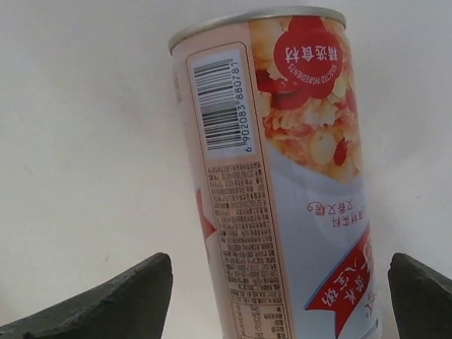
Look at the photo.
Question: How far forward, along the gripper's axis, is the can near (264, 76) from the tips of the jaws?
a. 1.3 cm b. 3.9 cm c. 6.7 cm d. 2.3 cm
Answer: d. 2.3 cm

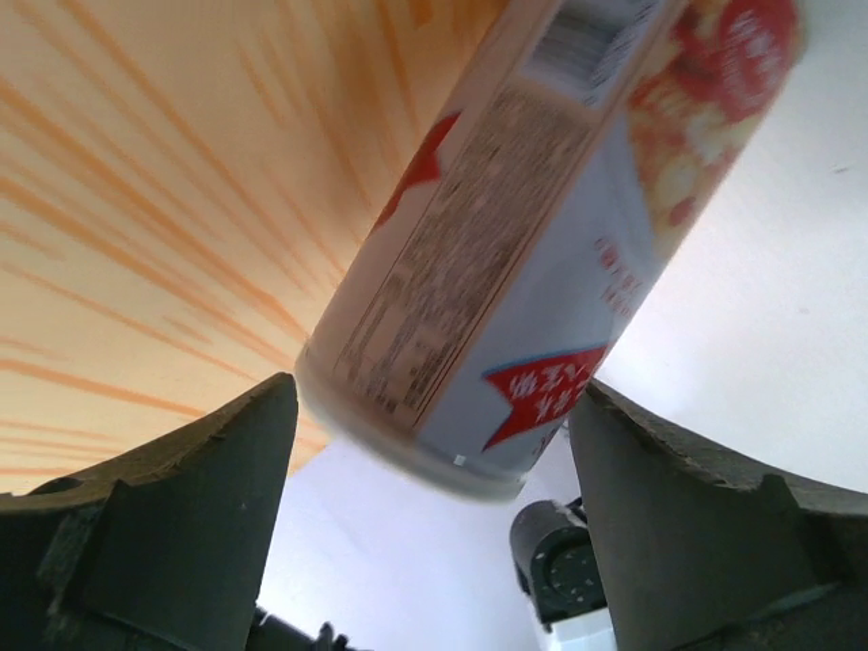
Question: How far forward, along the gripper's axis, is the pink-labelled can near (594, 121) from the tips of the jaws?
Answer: 0.7 cm

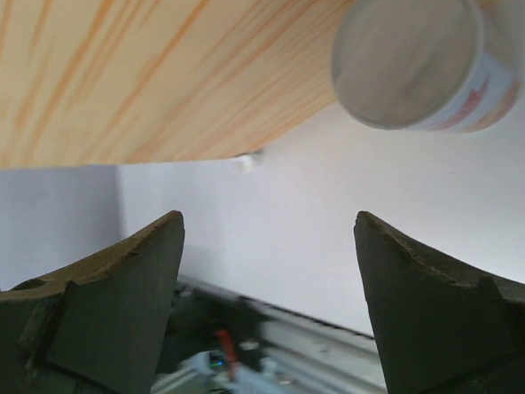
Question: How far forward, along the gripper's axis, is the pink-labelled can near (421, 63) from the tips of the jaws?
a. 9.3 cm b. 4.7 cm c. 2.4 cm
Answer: b. 4.7 cm

